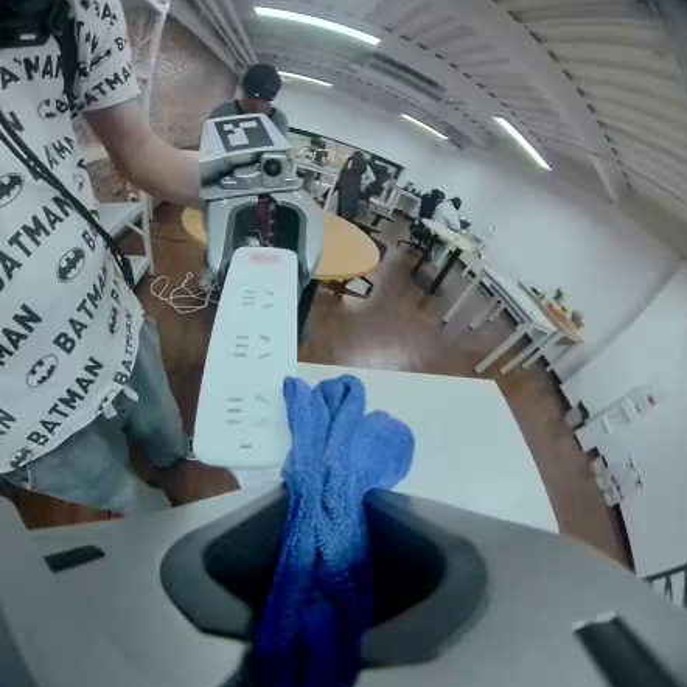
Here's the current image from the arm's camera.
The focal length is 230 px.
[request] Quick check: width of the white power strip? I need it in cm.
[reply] 5.3
